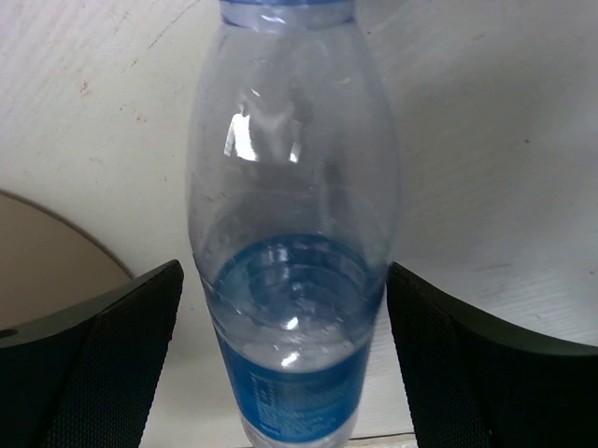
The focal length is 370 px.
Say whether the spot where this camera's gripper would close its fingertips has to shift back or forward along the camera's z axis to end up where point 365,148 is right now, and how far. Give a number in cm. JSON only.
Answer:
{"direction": "back", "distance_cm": 1.9}

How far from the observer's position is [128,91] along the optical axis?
0.438ft

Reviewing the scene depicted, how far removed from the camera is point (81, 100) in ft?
0.458

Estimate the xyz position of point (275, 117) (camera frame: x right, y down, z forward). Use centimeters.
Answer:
(-0.8, -3.9, 12.8)

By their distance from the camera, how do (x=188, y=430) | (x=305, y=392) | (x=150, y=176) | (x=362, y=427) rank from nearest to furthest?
1. (x=305, y=392)
2. (x=150, y=176)
3. (x=362, y=427)
4. (x=188, y=430)

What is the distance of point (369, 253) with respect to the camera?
15.8cm

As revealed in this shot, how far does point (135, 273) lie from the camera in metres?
0.206

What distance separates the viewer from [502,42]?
0.102 m

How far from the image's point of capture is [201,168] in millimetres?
149

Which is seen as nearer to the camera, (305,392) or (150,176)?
(305,392)

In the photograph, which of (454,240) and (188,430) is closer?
(454,240)

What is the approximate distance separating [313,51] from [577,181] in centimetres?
9.9

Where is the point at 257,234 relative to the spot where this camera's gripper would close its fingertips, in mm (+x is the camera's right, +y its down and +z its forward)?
(-12, -14, 9)

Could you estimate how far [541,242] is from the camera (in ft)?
0.467

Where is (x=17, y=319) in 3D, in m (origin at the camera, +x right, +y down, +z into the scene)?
(-0.116, 0.037, 0.148)

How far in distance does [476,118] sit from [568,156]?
0.111ft

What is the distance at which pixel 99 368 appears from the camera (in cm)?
8.8

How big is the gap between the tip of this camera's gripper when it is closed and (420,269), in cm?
6.2

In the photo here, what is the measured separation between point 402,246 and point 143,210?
0.120m

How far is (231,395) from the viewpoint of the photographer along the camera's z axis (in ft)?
0.954

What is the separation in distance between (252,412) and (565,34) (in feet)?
0.531

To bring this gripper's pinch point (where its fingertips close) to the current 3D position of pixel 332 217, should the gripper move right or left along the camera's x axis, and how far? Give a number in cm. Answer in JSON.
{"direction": "right", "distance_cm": 2.0}

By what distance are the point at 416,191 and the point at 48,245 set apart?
0.168m

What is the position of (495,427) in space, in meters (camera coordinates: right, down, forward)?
(0.038, 0.038, 0.069)

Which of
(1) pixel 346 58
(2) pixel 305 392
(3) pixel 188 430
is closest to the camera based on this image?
(1) pixel 346 58

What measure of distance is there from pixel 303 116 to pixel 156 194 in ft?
0.261
